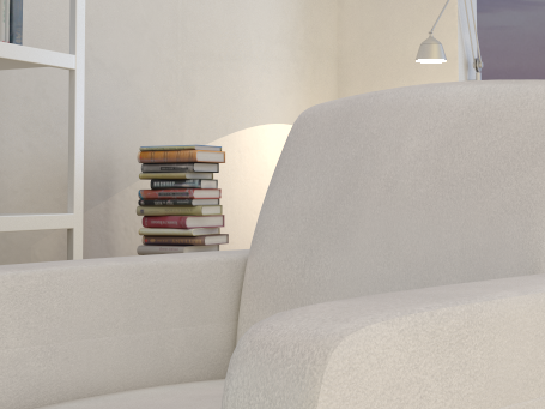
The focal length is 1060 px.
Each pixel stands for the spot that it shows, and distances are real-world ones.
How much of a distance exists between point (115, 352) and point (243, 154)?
330cm

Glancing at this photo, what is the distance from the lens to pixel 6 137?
359cm

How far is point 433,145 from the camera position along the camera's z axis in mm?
1615

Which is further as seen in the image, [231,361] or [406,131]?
[406,131]

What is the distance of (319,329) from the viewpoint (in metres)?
0.95

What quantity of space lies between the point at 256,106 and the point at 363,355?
419cm

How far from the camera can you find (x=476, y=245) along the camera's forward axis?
149 cm

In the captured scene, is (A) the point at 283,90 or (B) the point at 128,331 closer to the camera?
(B) the point at 128,331

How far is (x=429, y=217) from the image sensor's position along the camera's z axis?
61.5 inches

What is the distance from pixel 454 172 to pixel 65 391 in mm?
665

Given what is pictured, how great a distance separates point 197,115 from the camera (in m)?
4.62

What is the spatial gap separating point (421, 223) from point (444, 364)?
0.57 meters

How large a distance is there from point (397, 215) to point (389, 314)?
2.10 feet

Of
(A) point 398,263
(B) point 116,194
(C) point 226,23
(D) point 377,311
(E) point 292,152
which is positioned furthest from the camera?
(C) point 226,23

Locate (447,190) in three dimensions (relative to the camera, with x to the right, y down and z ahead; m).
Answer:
(0.26, -0.02, 1.56)

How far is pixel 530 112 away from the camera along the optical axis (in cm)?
152

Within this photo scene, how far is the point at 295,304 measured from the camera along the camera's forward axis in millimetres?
1722

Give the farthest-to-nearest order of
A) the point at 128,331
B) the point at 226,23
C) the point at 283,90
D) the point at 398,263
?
the point at 283,90 → the point at 226,23 → the point at 128,331 → the point at 398,263

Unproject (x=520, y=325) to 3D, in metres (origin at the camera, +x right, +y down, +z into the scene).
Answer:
(0.26, 0.13, 1.10)

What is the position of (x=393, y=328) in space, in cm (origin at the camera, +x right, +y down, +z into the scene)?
(11, 11, 97)

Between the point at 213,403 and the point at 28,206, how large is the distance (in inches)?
91.5

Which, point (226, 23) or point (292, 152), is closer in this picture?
point (292, 152)

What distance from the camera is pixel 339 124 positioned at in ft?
5.92
